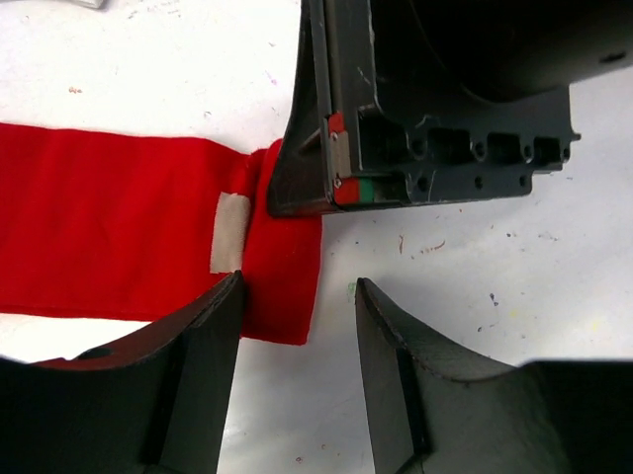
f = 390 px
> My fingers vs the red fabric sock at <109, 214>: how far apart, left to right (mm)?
It comes to 86 millimetres to the left.
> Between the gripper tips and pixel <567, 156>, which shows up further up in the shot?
In the shot, pixel <567, 156> appears further up.
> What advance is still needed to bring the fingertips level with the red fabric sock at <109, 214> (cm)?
Still 3.5 centimetres.
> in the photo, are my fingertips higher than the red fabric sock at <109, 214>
No.
